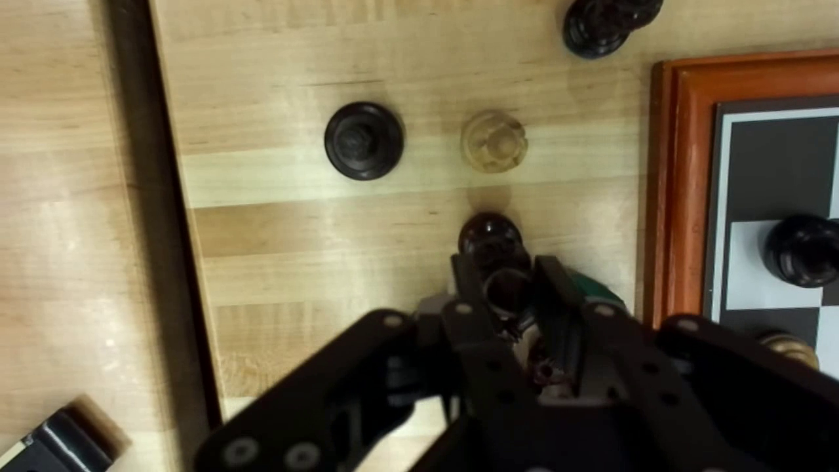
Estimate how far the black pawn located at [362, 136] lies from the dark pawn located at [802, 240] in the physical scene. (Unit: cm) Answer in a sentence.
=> The distance is about 18.6 cm.
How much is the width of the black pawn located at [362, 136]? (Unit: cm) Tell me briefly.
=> Roughly 3.5 cm.
